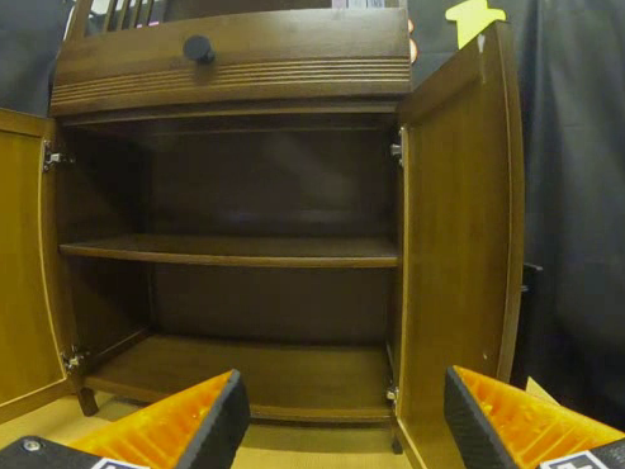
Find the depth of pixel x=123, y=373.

Roughly 68.1 centimetres.

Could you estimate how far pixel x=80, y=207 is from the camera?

65.3 centimetres.

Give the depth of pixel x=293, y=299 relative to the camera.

That's 94.7 centimetres.

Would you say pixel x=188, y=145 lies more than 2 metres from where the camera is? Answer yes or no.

No

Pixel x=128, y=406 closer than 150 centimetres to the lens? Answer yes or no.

Yes

